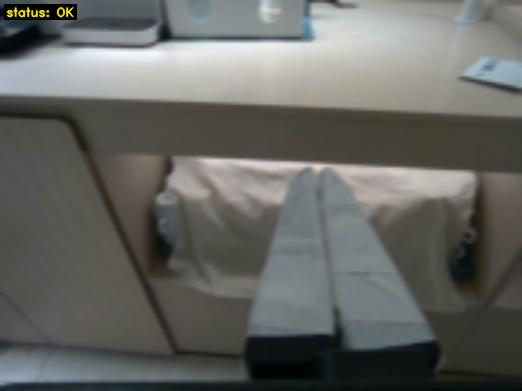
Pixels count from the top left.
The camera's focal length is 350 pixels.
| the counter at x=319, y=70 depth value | 0.61 m |
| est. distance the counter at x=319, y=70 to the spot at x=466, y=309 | 0.65 m |
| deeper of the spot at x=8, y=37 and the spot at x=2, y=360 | the spot at x=2, y=360 |
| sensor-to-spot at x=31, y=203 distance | 0.71 m |
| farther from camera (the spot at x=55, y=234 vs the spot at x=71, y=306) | the spot at x=71, y=306 |
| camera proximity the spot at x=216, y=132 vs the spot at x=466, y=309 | the spot at x=216, y=132 |
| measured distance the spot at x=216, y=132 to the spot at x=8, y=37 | 0.46 m |
